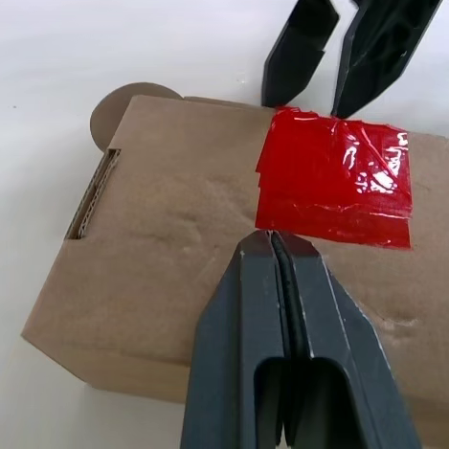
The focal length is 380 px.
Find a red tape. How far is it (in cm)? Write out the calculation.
Position in the image: (335, 180)
Edge pixels: (258, 165), (410, 190)
Span in pixels = √((410 - 258)² + (190 - 165)²) = 154 px
Actual span ≈ 4.9 cm
Distance = focal length × actual span / span in pixels = 380 × 4.9 / 154 = 12.1 cm
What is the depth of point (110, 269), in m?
0.102
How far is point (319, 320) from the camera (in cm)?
6.2
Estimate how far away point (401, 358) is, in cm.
9.0
